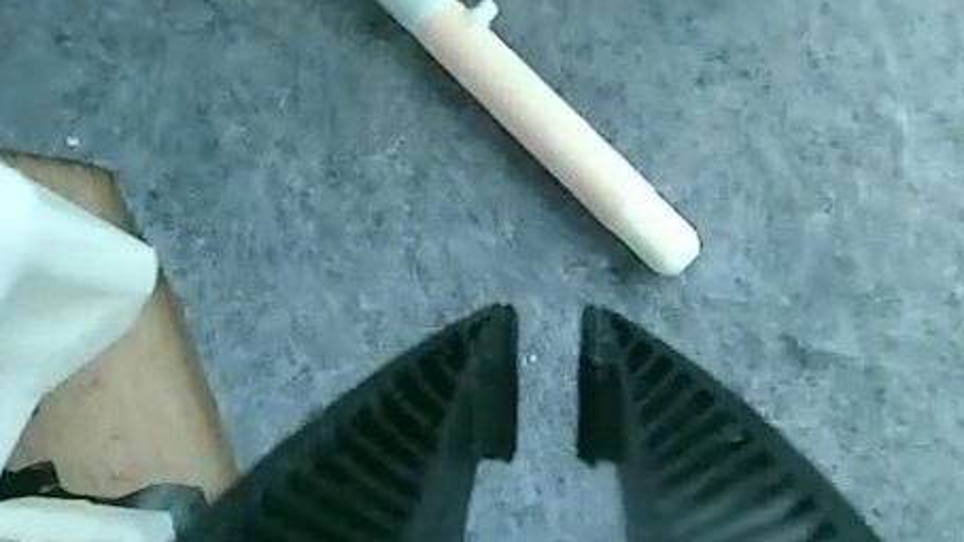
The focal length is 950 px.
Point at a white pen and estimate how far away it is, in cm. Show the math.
Location: (455, 32)
Endpoints: (429, 53), (477, 4)
Size in pixels = √((477 - 429)² + (53 - 4)²) = 69 px
Actual size ≈ 1.4 cm
Depth = focal length · actual size / size in pixels = 950 · 1.4 / 69 = 19.3 cm
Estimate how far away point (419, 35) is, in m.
0.20
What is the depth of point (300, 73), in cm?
20.3
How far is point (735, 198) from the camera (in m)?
0.20
